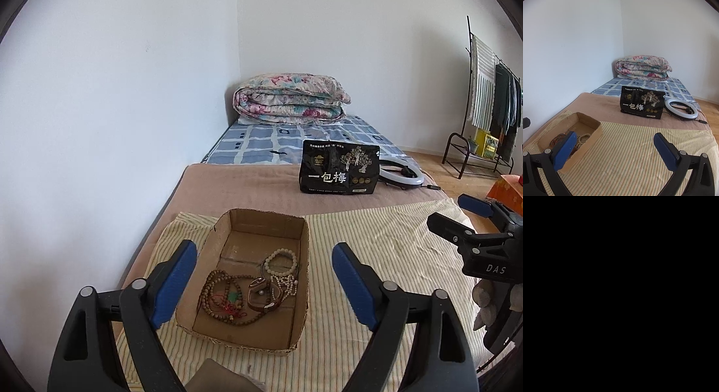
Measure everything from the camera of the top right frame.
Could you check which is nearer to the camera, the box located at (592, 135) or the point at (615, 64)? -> The nearer one is the box located at (592, 135).
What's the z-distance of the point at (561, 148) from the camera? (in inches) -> 2.5 in or so.
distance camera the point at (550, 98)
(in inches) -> About 18.2 in from the camera.
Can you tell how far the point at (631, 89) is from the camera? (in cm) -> About 48.7 cm from the camera.
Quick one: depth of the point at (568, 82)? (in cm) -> About 59.3 cm from the camera.
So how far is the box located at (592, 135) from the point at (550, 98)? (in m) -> Just about 0.399 m.
